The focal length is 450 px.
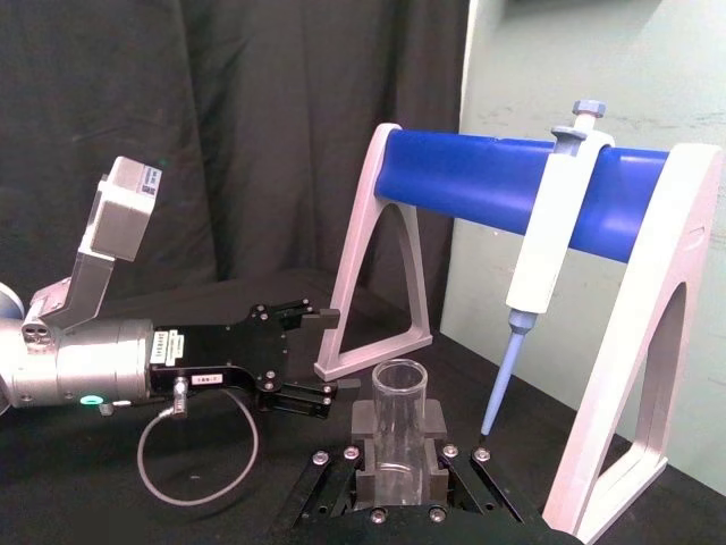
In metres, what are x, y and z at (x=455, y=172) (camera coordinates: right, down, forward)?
(0.081, -0.088, 0.388)

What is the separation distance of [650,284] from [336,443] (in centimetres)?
29.7

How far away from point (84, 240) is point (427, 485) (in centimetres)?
21.5

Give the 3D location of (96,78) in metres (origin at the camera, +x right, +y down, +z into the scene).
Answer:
(-0.350, -0.257, 0.585)

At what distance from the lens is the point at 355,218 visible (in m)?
0.482

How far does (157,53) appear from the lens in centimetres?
60.8

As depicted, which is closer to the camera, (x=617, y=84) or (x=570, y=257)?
(x=617, y=84)

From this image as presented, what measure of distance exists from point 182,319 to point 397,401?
0.589 meters

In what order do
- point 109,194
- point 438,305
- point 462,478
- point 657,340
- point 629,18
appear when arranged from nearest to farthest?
point 462,478, point 109,194, point 657,340, point 629,18, point 438,305

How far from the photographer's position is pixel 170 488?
1.197 ft

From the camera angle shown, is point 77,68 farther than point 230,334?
Yes

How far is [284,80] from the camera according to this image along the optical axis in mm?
725

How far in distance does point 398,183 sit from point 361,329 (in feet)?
0.868

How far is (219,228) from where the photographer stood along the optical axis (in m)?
0.771

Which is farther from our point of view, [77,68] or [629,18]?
[629,18]

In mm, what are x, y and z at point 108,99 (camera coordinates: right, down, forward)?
(-344, -236, 600)

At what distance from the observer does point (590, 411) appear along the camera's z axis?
27.9cm

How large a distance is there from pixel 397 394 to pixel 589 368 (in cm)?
78.8

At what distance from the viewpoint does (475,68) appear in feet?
2.761

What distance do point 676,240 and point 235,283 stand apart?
26.24 inches

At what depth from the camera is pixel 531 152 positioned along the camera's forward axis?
333 mm

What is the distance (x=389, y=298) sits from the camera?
3.313 ft

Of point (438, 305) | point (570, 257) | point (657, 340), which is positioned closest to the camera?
point (657, 340)
